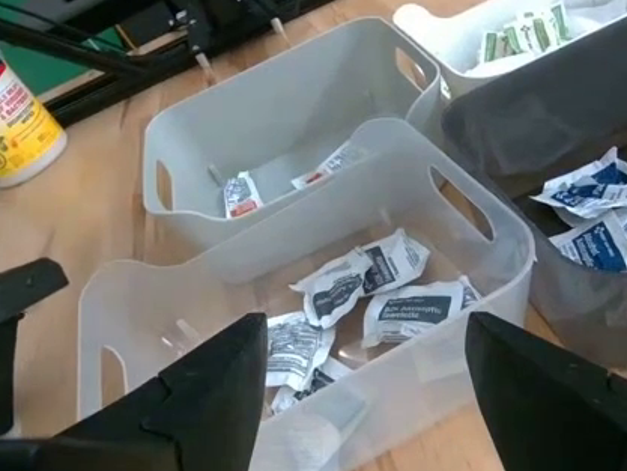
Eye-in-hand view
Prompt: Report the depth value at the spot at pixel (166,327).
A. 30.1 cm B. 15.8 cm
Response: A

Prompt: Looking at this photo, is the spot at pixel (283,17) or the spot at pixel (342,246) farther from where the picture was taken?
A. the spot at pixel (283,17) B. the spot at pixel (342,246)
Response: A

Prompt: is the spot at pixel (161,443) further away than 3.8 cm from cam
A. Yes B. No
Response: A

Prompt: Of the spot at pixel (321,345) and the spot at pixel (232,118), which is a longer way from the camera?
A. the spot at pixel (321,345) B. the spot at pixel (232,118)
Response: B

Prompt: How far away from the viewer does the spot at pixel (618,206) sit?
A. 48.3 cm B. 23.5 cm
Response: B

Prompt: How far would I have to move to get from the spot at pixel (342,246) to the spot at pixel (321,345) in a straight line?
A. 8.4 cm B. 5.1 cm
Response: A

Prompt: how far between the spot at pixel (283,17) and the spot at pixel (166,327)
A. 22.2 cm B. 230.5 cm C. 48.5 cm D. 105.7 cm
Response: C

